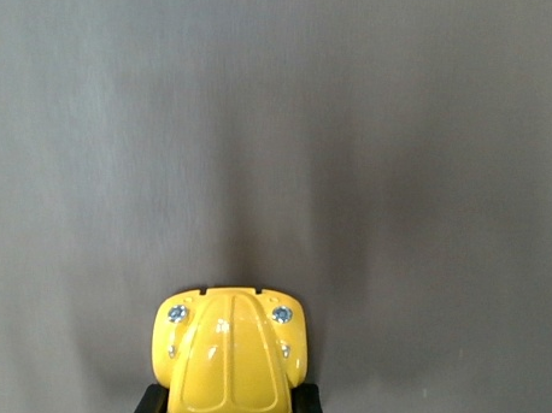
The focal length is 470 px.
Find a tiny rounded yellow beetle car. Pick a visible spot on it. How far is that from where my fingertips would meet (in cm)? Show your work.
Where the fingertips would meet: at (231, 409), depth ≈ 16.4 cm
Tiny rounded yellow beetle car: at (228, 344), depth ≈ 13.1 cm
Forward = object depth - fingertip depth = 13.1 - 16.4 = -3.3 cm
Right of the fingertips ≈ 0.1 cm
Down from the fingertips ≈ -3.1 cm
Straight-line distance = √(forward² + right² + down²) = √((-3.3)² + 0.1² + (-3.1)²) = 4.5 cm
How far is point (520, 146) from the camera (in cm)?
14.6
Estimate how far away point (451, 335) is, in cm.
15.7
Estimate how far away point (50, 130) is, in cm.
14.1
